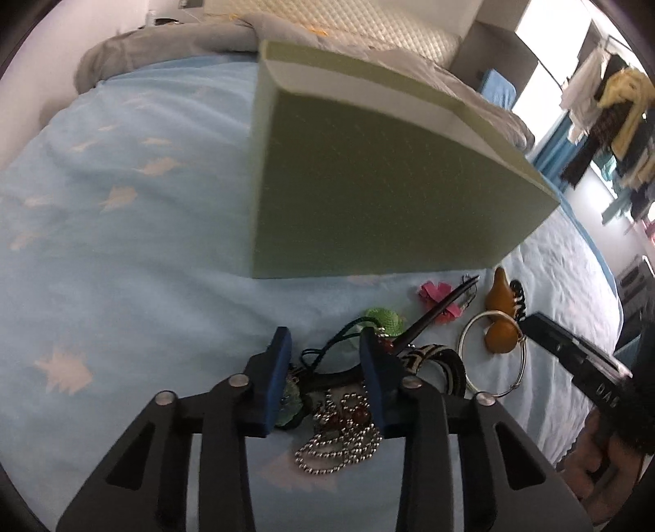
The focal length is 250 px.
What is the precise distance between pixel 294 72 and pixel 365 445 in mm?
282

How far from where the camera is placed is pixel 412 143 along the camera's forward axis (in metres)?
0.083

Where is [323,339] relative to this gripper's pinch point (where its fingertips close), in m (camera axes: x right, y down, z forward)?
(0.000, 0.003, 0.002)

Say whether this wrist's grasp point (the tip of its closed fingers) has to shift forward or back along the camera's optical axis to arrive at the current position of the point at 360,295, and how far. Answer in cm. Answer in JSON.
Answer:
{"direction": "forward", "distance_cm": 2.5}

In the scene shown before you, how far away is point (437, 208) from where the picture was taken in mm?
119

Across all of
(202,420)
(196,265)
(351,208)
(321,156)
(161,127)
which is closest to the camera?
(202,420)

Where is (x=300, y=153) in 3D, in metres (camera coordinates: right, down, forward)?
(-0.008, -0.040, 0.080)

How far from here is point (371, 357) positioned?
9.4cm

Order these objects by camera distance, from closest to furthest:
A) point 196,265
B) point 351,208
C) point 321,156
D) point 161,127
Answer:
point 321,156 → point 351,208 → point 196,265 → point 161,127

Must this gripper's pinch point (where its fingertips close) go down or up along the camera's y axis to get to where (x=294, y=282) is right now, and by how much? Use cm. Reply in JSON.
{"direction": "up", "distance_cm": 2.7}

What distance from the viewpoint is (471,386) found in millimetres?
133

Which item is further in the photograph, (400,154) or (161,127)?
(161,127)

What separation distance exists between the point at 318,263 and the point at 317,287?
1.6cm

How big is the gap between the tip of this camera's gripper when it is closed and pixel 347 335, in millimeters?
13

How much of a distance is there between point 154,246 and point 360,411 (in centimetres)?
15.5

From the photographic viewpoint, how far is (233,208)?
169 mm

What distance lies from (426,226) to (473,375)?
10.8cm

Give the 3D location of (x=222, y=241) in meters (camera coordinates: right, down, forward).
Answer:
(-0.065, -0.018, 0.150)

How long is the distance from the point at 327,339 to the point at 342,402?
1.41 inches

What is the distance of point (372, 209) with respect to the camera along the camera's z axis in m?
0.112

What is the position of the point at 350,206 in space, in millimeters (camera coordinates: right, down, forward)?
(12, -28, 108)

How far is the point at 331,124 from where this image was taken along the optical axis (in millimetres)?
72

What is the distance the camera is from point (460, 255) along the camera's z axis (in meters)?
0.174

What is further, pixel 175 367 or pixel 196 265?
pixel 196 265

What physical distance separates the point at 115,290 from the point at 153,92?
39.1cm

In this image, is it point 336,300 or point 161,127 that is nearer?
point 336,300

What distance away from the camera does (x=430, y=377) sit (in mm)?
130
